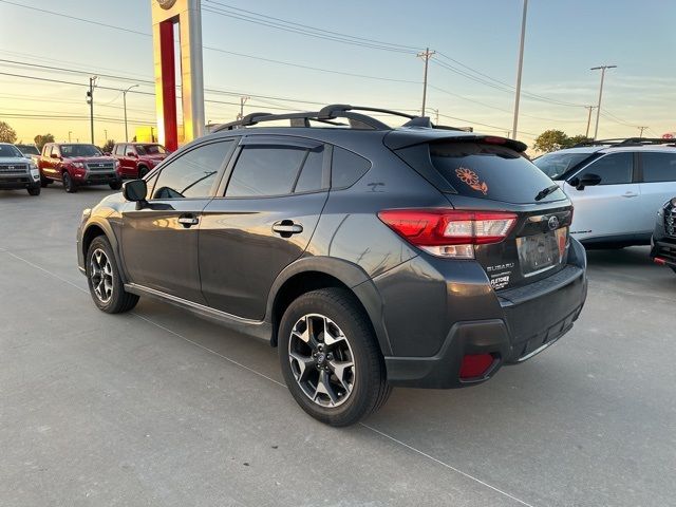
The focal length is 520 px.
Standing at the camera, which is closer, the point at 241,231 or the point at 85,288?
the point at 241,231

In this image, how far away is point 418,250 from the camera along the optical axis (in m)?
2.52

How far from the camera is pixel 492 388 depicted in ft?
11.4

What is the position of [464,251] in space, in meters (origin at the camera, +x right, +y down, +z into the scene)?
(0.61, -0.01, 2.52)

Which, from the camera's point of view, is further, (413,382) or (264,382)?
(264,382)

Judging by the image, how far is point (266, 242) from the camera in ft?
10.4

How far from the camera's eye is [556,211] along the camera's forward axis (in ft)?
10.1

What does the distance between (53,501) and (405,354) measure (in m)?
1.73

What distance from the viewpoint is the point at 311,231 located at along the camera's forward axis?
2.93m

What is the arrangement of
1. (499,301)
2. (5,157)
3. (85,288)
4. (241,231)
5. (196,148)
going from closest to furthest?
(499,301) < (241,231) < (196,148) < (85,288) < (5,157)

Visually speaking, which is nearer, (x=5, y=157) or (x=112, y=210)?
(x=112, y=210)

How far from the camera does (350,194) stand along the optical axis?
9.30 ft

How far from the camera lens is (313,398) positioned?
9.87ft

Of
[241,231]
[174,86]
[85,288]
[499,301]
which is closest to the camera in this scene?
[499,301]

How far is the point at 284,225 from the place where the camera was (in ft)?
10.1

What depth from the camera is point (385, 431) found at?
2.92 meters

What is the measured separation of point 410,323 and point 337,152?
1.10 m

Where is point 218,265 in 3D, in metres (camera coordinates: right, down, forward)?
(-0.82, 0.08, 3.54)

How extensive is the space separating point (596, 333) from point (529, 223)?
7.73ft

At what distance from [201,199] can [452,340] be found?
216 centimetres

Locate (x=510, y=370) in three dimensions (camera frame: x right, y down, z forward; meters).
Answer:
(1.25, 0.85, 3.77)

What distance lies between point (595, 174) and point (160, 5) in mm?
27852

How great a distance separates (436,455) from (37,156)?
23.4m
